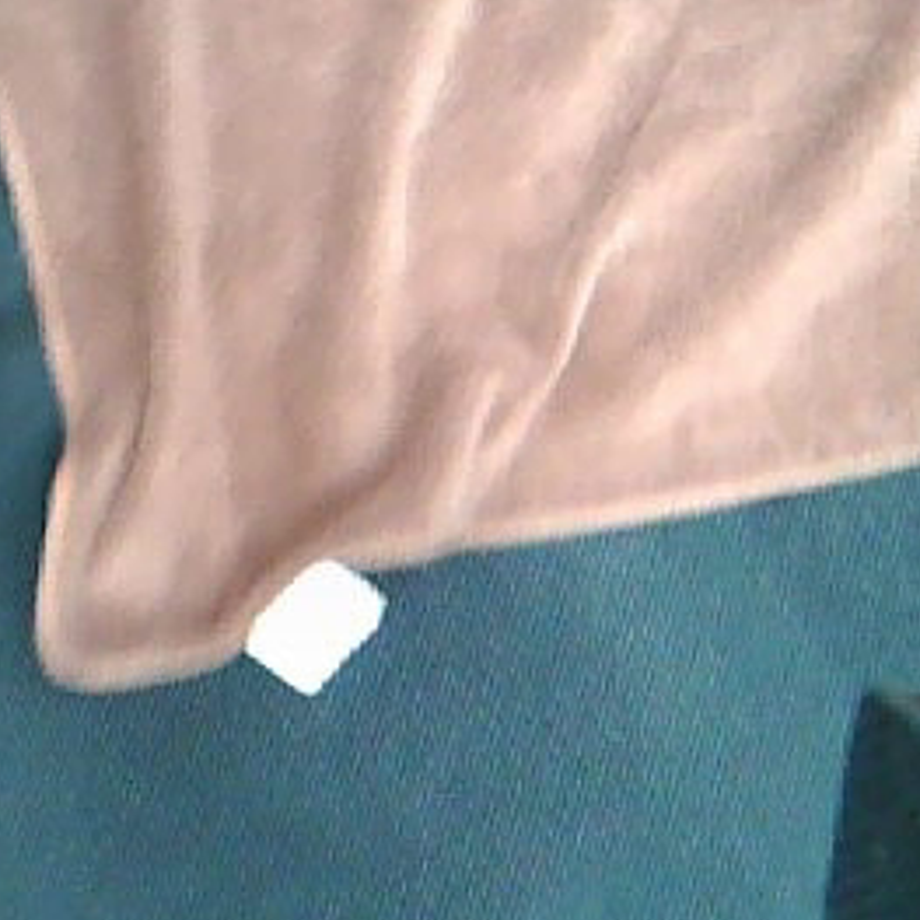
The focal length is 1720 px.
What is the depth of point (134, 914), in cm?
44.0
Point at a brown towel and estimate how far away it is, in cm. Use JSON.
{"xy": [494, 5], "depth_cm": 50.3}
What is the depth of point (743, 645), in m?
0.465
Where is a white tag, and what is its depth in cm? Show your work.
Location: (323, 617)
Opposite edges: (273, 671), (359, 574)
Size in pixels = √((359 - 273)² + (671 - 574)²) = 130 px
Real size ≈ 3.4 cm
Distance = focal length × real size / size in pixels = 1720 × 3.4 / 130 = 45.0 cm
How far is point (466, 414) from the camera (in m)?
0.466
